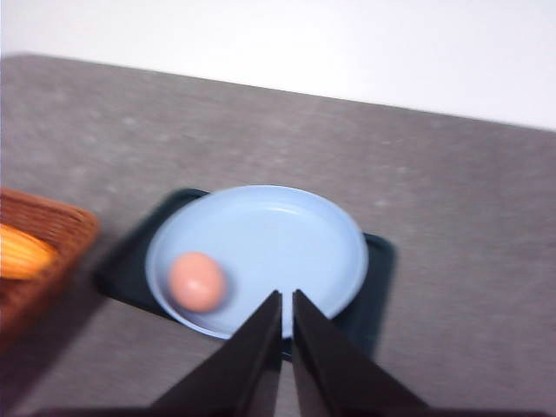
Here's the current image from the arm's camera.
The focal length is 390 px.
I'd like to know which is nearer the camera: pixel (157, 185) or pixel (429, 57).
pixel (157, 185)
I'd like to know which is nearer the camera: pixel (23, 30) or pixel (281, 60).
pixel (281, 60)
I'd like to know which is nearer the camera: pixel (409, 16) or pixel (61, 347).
pixel (61, 347)
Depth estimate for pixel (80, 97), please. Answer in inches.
approximately 26.9 inches
